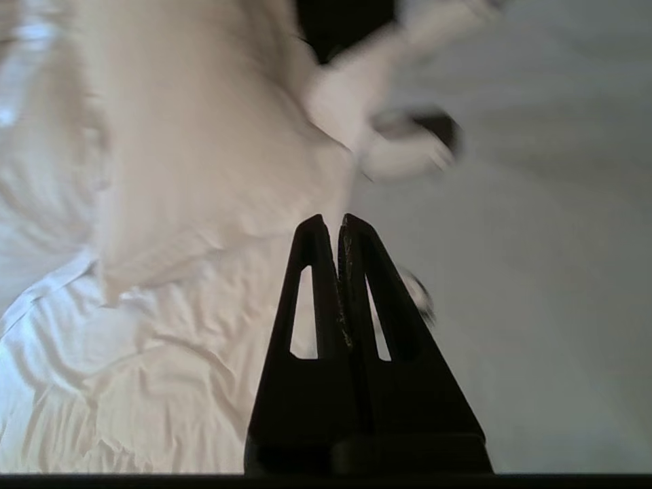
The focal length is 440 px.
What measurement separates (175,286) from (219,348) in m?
0.164

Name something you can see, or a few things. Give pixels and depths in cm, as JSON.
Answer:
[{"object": "penguin pillow", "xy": [408, 152], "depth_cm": 35.1}]

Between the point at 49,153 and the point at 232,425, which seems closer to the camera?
the point at 232,425

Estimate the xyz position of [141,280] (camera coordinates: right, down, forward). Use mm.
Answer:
(-319, 61, 744)

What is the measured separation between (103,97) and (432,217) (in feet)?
2.169

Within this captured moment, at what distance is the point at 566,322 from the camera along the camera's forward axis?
0.835 feet

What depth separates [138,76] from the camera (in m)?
0.703

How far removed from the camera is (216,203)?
2.192 ft

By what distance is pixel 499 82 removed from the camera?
32.4 cm

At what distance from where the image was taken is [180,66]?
69.3cm

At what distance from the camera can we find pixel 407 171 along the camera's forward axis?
345 millimetres

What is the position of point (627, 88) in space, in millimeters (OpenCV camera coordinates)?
(183, -95, 276)

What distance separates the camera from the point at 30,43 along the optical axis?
1.216m

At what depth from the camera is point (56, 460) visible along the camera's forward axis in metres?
0.751

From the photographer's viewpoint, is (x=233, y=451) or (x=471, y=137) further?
(x=233, y=451)

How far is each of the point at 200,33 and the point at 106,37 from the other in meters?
0.201

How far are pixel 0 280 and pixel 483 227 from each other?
1.014 metres

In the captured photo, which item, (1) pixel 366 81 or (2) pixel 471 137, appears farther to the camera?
(1) pixel 366 81
